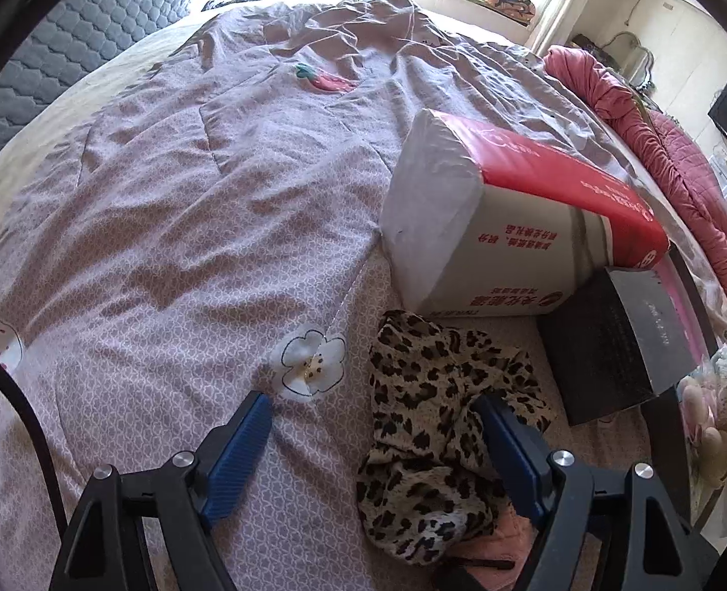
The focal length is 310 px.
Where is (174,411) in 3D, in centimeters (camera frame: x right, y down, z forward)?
(-7.2, 4.3, 9.7)

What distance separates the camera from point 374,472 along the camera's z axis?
0.338 feet

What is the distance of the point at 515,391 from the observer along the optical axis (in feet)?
0.396

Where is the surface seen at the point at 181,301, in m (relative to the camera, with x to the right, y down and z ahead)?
(-0.084, 0.002, 0.126)

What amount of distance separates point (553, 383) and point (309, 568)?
16.2 centimetres

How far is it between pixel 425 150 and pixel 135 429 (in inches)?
6.56

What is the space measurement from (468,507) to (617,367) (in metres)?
0.104

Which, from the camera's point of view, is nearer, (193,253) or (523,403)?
(523,403)

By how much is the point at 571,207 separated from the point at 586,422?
121 millimetres

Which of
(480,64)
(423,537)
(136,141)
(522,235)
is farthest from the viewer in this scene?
(480,64)

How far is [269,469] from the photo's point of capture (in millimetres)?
97

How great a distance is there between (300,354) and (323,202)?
9.1 centimetres

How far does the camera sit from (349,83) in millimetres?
289

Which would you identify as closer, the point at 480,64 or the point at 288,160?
the point at 288,160

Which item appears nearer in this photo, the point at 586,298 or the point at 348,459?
the point at 348,459

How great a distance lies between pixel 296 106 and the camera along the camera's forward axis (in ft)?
0.772

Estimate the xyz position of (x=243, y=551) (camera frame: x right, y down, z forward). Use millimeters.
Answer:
(-45, 90, 77)

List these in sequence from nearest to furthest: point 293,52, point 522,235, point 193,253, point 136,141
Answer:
point 522,235
point 193,253
point 136,141
point 293,52

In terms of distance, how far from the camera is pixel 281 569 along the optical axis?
0.077 metres

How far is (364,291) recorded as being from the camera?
15.0cm

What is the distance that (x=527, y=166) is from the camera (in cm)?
10.5

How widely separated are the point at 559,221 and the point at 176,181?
8.03 inches

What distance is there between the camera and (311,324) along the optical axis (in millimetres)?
133
